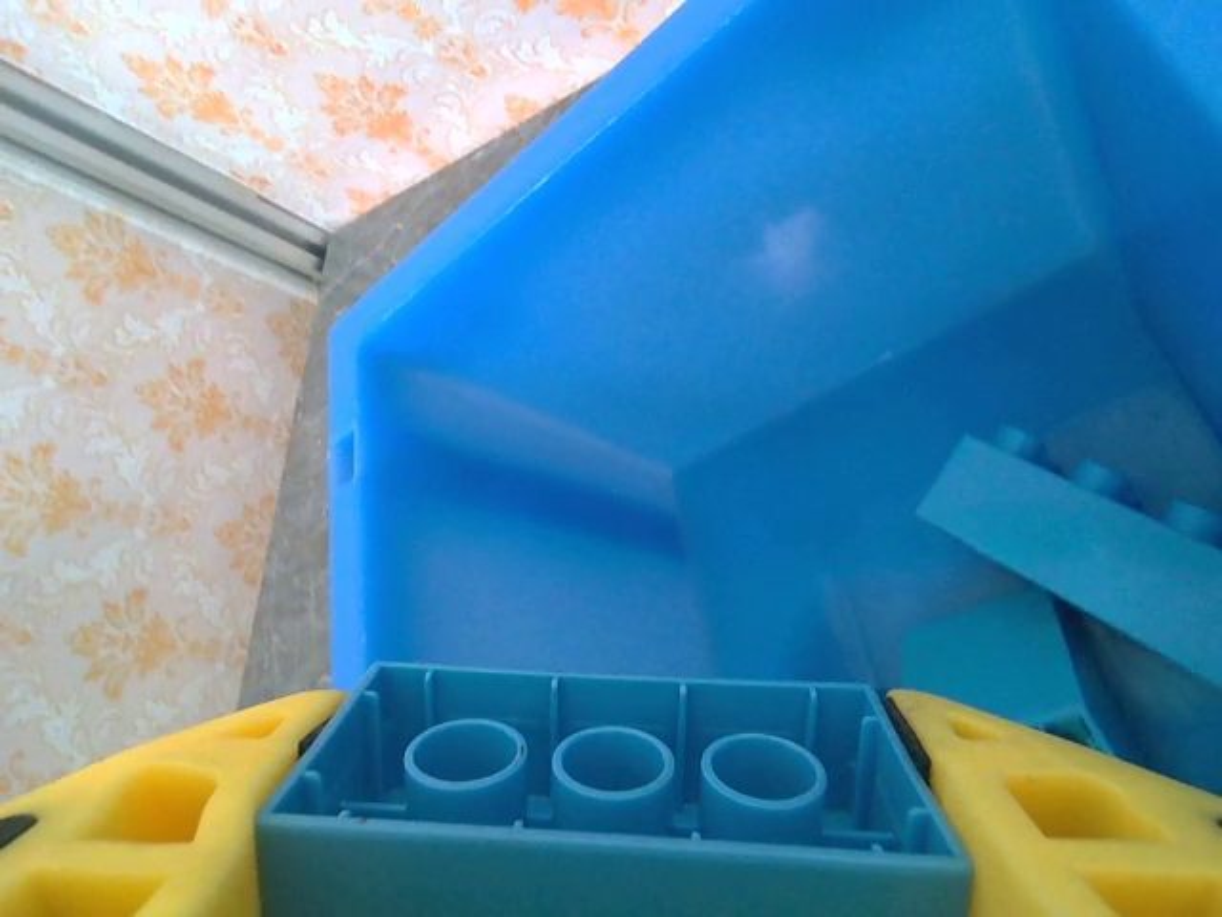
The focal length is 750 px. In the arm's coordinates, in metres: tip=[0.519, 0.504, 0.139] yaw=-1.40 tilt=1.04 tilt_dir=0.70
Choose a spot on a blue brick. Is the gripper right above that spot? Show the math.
Blue brick: pixel (611, 763)
Where the gripper would land: (621, 733)
Error right in the picture ≈ 0.006 m
Error up in the picture ≈ -0.003 m
Picture right, in the arm's axes = (cos(yaw), sin(yaw)) = (cos(-1.40), sin(-1.40)) = (0.170, -0.985)
Picture up, in the arm's axes = (-sin(yaw), cos(yaw)) = (0.985, 0.170)
Move = error right × picture right + error up × picture up = 0.006 × (0.170, -0.985) + (-0.003) × (0.985, 0.170) = (-0.002, -0.006) m
Goal = tip + move = (0.519, 0.504) + (-0.002, -0.006) = (0.517, 0.498) m
Distance to move = √((-0.002)² + (-0.006)²) = 0.006 m
Lined up (within 0.02 m)? 0.006 < 0.02, so yes
